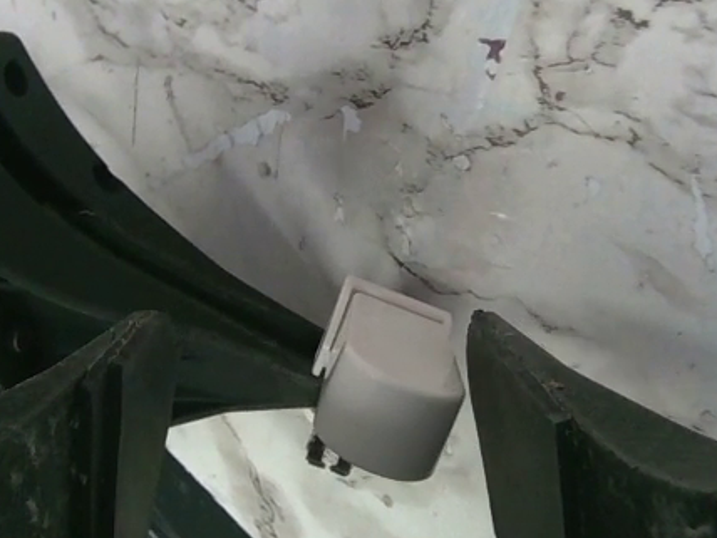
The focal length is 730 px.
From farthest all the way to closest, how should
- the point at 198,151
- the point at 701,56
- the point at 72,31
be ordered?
the point at 72,31, the point at 198,151, the point at 701,56

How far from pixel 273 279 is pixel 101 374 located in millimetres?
130

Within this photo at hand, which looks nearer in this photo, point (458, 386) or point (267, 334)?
point (458, 386)

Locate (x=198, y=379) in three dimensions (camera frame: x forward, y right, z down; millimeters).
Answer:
(194, -43, 29)

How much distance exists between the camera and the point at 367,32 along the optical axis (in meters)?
0.183

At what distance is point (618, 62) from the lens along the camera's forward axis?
148mm

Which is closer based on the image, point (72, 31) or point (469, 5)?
point (469, 5)

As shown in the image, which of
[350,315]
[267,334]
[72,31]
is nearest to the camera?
[350,315]

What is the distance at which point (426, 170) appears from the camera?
0.607 ft

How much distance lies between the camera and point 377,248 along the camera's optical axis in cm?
20.3

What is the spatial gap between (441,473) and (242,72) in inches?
5.19

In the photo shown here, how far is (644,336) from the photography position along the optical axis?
0.534 ft

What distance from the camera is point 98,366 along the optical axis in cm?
10.8

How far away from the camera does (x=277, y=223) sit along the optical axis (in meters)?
0.225

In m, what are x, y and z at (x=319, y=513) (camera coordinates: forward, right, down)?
(0.256, -0.014, 0.084)

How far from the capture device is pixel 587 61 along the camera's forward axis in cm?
15.1

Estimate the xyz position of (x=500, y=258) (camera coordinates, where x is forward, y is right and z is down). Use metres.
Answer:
(0.179, 0.035, -0.003)

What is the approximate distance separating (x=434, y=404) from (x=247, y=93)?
0.118m

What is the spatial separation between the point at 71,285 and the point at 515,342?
0.321 feet

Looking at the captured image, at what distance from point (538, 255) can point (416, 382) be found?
0.161 feet

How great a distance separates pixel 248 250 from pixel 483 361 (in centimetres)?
12.4

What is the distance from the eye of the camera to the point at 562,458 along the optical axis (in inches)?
3.30

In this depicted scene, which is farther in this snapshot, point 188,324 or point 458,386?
point 188,324
